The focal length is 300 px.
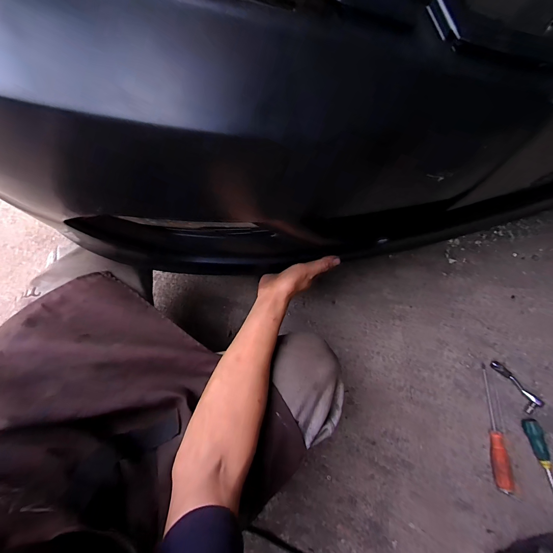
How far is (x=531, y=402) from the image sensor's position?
696 millimetres

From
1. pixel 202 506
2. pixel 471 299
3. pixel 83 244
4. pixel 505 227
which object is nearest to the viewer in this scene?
pixel 202 506

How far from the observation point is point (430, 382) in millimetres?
727

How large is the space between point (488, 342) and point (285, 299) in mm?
609

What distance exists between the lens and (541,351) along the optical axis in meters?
0.75

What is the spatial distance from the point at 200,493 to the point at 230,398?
0.316 ft

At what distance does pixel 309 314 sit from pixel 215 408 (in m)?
0.46

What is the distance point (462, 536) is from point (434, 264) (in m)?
0.60

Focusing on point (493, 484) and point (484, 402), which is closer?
point (493, 484)

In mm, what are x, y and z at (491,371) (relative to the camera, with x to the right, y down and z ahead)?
(516, 228, 727)

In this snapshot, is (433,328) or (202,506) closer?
(202,506)

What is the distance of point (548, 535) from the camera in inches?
23.72

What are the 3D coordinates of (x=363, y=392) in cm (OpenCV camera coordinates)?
(20.9, 27.7, 72.4)

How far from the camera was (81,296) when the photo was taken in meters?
0.47

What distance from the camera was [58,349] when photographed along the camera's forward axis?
0.40 metres

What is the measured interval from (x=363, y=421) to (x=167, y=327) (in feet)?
1.64

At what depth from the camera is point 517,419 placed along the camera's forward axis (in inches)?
26.92

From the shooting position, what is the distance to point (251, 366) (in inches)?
15.49

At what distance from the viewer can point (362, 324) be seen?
2.562 ft

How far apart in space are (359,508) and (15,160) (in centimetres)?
84.0

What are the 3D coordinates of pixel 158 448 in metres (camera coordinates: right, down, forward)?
(-0.157, 0.229, 0.403)

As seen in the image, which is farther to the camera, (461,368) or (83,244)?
(461,368)

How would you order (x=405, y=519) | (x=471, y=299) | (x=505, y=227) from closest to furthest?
(x=405, y=519) → (x=471, y=299) → (x=505, y=227)
